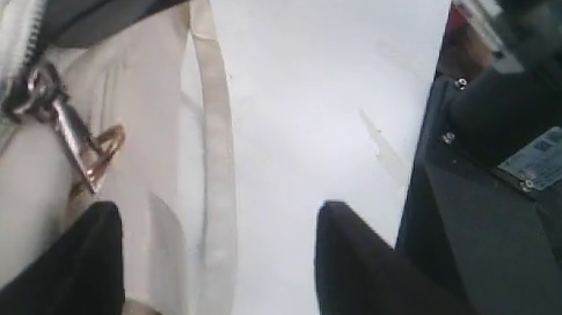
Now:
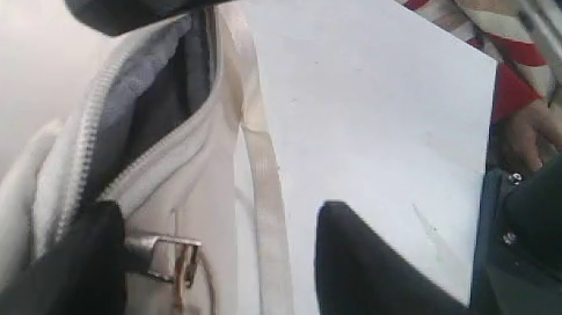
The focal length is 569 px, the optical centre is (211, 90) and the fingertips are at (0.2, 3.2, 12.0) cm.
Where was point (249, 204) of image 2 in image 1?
[198, 110]
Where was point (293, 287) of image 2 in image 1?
[236, 179]
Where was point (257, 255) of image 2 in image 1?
[204, 154]
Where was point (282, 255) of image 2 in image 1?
[227, 152]
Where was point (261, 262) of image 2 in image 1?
[207, 160]
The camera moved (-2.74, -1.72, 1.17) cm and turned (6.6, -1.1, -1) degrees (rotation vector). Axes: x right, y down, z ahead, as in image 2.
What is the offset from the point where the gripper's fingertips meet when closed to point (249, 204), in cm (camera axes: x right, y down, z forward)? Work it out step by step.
In image 1: (198, 110)
Lens distortion: small
Without the rotation = (198, 110) rotated by (-6.6, 1.1, 1) degrees = (208, 176)
Parallax in x = 208 - 249 = -41 px
Pixels from centre = 208 - 211 = -3 px
Depth = (focal length · move right - pixels from centre · move ahead) / parallax = (569 · (-2.74) - (-3) · 1.17) / (-41) = (-1559.06 - (-3.51)) / (-41) = -1555.55 / (-41) = 37.9 cm
Right of the camera = (x - centre x) · depth / focal length = (249 - 211) · 37.9 / 569 = 2.5 cm
Down from the camera = (y - centre y) · depth / focal length = (204 - 90) · 37.9 / 569 = 7.6 cm
From the fingertips = (right, down, depth) - fingertips = (2.5, 7.6, 37.9) - (0.2, 3.2, 12.0) = (2.3, 4.4, 25.9) cm
Between the fingers? no
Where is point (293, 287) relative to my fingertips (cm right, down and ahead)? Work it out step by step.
In image 1: (236, 179)
Lens distortion: small
Without the rotation = (236, 179) rotated by (-6.6, 1.1, 1) degrees = (246, 248)
Parallax in x = 246 - 293 = -47 px
Pixels from centre = 246 - 211 = 35 px
Depth = (focal length · move right - pixels from centre · move ahead) / parallax = (569 · (-2.74) - 35 · 1.17) / (-47) = (-1559.06 - 40.95) / (-47) = -1600.01 / (-47) = 34.0 cm
Right of the camera = (x - centre x) · depth / focal length = (293 - 211) · 34.0 / 569 = 4.9 cm
Down from the camera = (y - centre y) · depth / focal length = (287 - 90) · 34.0 / 569 = 11.8 cm
From the fingertips = (right, down, depth) - fingertips = (4.9, 11.8, 34.0) - (0.2, 3.2, 12.0) = (4.7, 8.6, 22.0) cm
Between the fingers? no
